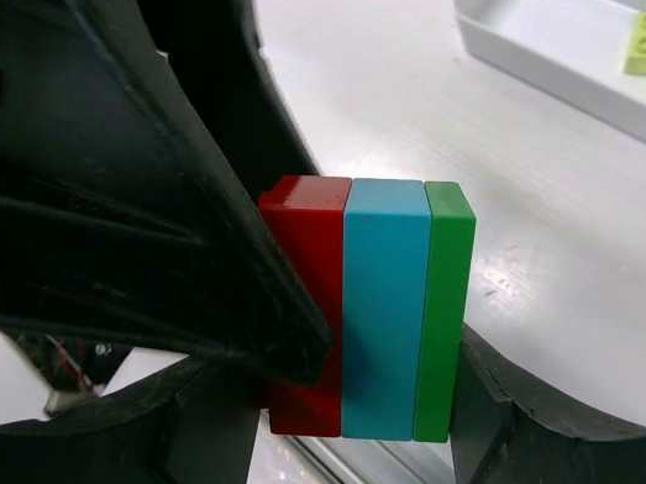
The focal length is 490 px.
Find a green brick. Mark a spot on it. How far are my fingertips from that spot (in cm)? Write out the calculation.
Where the fingertips would meet: at (353, 328), depth ≈ 14.9 cm
Green brick: at (453, 220), depth ≈ 10.3 cm
Forward = object depth − fingertip depth = 10.3 − 14.9 = -4.6 cm
Right of the fingertips ≈ 2.3 cm
Down from the fingertips ≈ -2.9 cm
Distance = √(forward² + right² + down²) = √((-4.6)² + 2.3² + (-2.9)²) = 5.9 cm
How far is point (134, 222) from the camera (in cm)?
9.2
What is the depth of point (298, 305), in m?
0.098
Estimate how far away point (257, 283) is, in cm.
9.5
